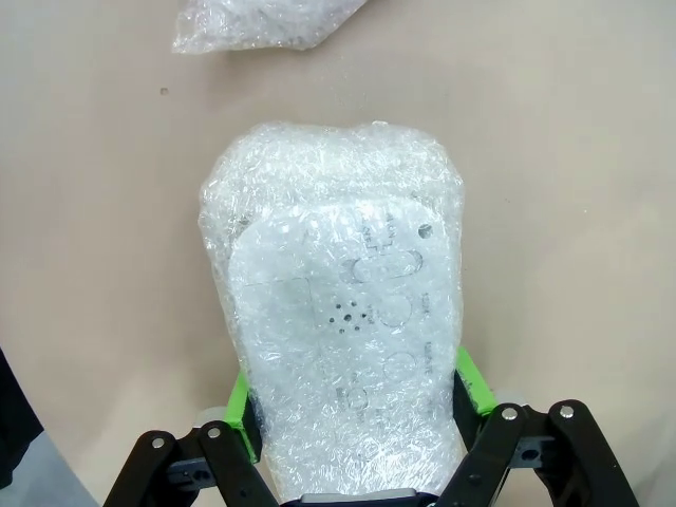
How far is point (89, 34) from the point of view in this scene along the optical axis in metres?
0.137

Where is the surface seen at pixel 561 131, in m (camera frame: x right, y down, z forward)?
(0.109, -0.061, 0.156)

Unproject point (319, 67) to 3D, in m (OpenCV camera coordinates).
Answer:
(-0.007, -0.080, 0.148)

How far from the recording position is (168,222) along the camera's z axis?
163 mm

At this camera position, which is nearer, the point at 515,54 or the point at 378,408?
the point at 378,408

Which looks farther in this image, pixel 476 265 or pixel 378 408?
pixel 476 265

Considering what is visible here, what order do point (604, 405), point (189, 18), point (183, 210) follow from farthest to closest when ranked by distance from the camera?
1. point (604, 405)
2. point (183, 210)
3. point (189, 18)

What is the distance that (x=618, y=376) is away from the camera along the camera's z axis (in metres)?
0.194

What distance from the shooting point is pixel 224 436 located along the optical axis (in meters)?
0.096

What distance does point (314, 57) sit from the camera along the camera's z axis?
14.7 cm

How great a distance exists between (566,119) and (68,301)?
0.900 feet

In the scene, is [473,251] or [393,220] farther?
[473,251]

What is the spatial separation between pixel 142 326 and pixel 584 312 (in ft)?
0.778

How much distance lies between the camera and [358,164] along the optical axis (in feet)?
0.364

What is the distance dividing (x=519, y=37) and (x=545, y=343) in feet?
0.519

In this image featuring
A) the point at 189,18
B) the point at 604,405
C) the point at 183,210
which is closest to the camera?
the point at 189,18

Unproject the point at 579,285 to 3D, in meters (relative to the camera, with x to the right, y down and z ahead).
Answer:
(0.130, 0.015, 0.176)

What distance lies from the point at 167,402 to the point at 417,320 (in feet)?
0.497

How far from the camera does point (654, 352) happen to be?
0.627 ft

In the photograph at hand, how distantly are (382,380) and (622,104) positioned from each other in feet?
0.614

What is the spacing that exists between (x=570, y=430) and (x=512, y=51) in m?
0.157

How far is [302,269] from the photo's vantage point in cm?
10.8

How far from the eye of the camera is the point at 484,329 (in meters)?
0.180
